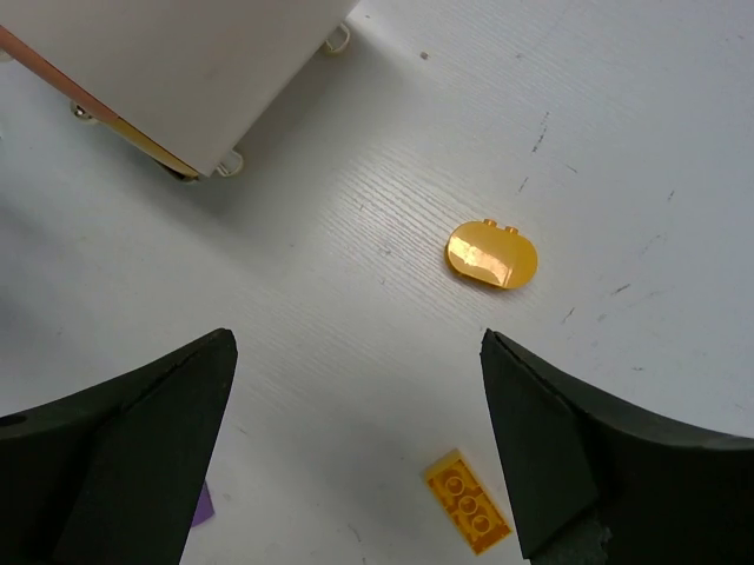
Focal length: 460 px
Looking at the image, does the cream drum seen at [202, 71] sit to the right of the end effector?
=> no
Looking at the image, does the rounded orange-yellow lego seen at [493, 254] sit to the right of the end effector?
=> yes
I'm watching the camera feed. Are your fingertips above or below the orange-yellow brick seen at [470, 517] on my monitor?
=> above
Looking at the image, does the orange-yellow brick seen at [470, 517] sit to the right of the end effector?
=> yes
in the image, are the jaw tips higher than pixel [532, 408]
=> yes
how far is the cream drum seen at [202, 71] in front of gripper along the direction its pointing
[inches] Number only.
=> 5.7
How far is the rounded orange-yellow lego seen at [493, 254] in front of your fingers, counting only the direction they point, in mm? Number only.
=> 140
